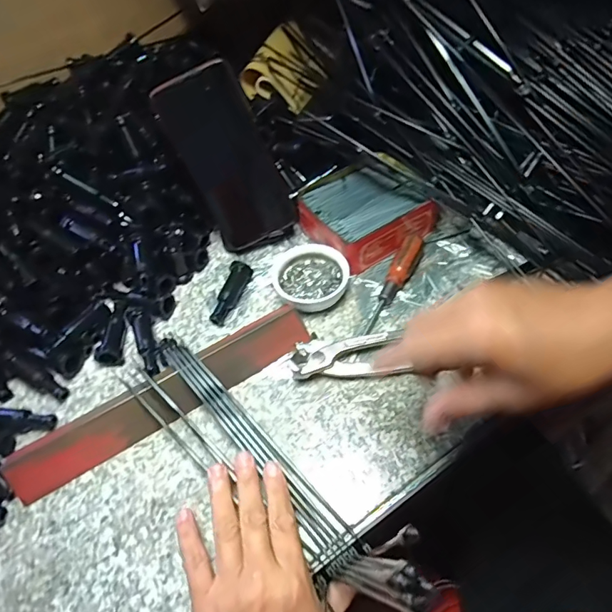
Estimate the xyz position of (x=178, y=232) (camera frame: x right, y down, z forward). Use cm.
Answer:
(-13.1, -7.6, 46.9)

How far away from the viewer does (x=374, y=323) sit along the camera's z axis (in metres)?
0.43

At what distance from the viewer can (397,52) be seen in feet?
1.55

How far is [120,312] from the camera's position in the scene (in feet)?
1.47

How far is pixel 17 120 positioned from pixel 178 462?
0.47 metres

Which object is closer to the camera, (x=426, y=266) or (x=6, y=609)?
(x=6, y=609)

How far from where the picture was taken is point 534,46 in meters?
0.43

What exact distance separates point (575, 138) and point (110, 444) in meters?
0.48

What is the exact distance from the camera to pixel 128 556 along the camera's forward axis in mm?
325

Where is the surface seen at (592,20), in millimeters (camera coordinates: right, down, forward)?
(267, -266, 424)

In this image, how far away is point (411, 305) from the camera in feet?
1.44

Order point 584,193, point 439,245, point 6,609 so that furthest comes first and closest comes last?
point 439,245, point 584,193, point 6,609

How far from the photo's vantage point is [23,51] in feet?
1.90

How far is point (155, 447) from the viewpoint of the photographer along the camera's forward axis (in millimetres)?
372

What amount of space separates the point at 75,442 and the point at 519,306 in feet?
1.11

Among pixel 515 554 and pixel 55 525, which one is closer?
pixel 55 525

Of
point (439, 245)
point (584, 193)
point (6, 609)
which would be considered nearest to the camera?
point (6, 609)

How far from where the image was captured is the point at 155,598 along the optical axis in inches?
12.10

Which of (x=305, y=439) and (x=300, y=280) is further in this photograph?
(x=300, y=280)

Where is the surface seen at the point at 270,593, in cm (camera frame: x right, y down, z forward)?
(-2.1, 17.2, 27.4)

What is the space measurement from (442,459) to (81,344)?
334 mm

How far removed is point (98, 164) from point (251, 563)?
410 mm

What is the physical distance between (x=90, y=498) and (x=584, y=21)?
60.0 centimetres
